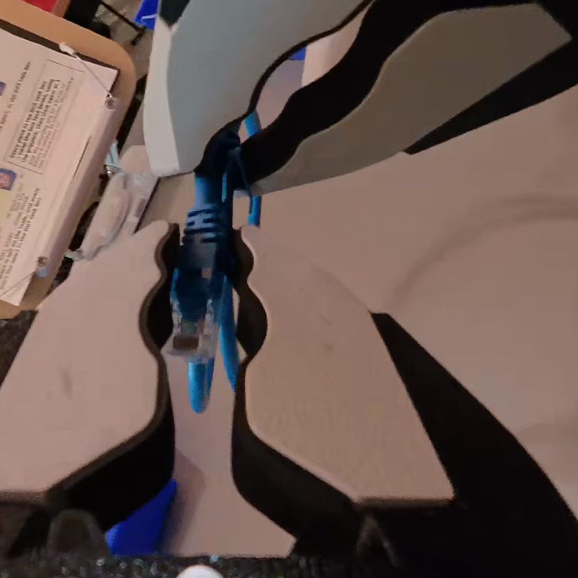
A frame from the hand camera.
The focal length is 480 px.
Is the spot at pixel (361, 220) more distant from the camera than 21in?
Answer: no
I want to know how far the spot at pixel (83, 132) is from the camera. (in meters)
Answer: around 0.490m
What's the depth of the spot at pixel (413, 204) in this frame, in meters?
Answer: around 0.309m
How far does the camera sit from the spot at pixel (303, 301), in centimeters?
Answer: around 9.9cm
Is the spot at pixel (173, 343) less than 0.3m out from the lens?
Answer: yes
